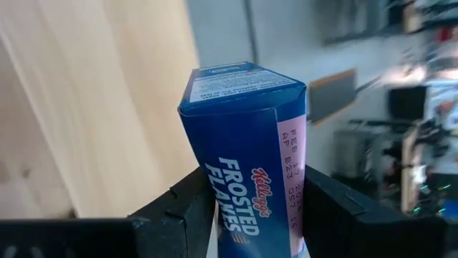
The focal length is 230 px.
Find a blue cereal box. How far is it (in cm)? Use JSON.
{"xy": [242, 107], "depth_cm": 6.7}
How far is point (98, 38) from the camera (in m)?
0.241
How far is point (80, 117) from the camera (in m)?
0.236
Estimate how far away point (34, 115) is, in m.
0.212
